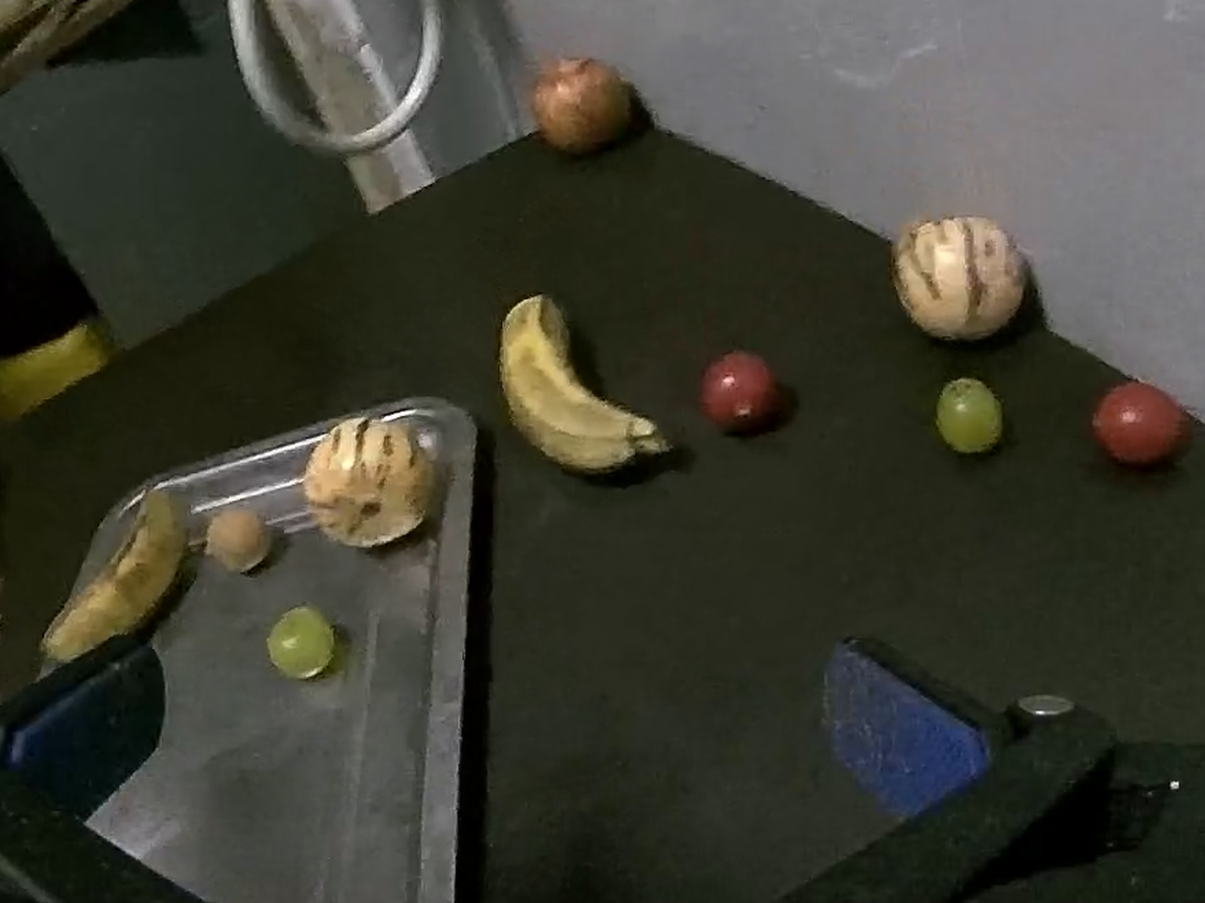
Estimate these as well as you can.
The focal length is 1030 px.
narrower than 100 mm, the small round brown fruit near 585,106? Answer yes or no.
Yes
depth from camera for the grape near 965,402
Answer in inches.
About 13.2 in
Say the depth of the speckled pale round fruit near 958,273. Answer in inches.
About 14.3 in
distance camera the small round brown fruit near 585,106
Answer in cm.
About 61.9 cm
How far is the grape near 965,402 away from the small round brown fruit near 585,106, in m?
About 0.354 m
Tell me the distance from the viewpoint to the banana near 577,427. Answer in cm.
About 39.4 cm
